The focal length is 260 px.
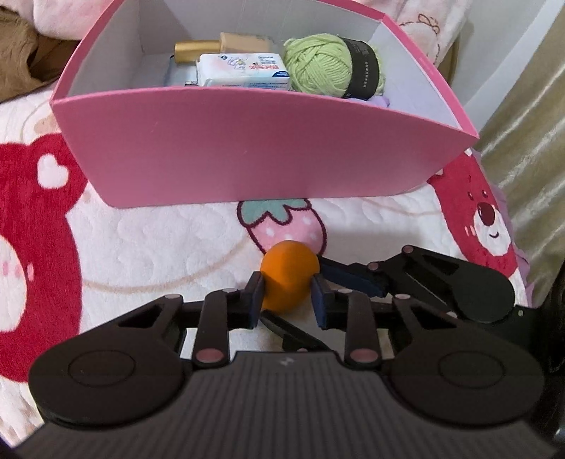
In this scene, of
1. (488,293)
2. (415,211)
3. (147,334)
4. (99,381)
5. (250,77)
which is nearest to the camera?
(99,381)

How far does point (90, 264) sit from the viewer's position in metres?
0.14

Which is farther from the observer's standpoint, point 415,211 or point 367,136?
point 415,211

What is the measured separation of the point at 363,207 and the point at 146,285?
193 mm

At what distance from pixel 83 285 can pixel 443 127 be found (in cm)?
26.6

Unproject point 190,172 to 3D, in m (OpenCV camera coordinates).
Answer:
(-0.057, -0.028, 0.149)

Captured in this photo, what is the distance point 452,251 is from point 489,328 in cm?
16.6

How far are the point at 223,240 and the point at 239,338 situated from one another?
0.07 metres

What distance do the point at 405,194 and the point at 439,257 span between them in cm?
12.6

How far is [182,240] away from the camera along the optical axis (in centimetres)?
17.5

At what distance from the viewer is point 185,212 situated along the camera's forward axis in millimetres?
185

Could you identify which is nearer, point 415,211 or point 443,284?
point 443,284

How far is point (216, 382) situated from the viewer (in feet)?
0.17

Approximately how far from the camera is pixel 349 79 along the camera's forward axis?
23.3 cm

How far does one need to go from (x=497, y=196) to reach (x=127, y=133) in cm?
48.0

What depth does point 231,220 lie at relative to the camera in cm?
19.4

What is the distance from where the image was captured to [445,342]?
5.9cm

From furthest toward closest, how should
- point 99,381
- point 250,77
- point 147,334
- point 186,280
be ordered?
point 250,77
point 186,280
point 147,334
point 99,381

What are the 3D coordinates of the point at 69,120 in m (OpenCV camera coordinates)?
(-0.096, -0.044, 0.081)

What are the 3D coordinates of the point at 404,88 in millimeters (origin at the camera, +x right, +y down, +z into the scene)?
(129, -144, 243)

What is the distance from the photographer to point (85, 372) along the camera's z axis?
0.146 feet

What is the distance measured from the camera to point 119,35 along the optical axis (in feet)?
0.45

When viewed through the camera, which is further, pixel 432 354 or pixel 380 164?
pixel 380 164
